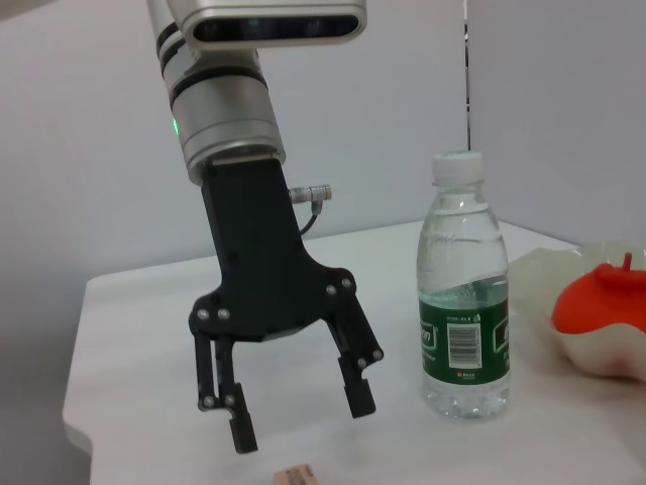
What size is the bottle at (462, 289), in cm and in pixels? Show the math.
Real size ≈ 17.7 cm
Opposite edges: (458, 153), (466, 417)
Apparent size = √((466 − 458)² + (417 − 153)²) = 264 px
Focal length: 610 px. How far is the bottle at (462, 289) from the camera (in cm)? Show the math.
Distance from the camera = focal length × real size / apparent size = 610 × 17.7 / 264 = 40.9 cm
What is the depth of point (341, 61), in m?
0.883
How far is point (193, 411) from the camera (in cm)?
46.1
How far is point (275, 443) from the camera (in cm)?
41.1
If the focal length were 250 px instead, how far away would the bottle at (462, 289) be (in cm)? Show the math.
Distance from the camera = focal length × real size / apparent size = 250 × 17.7 / 264 = 16.8 cm
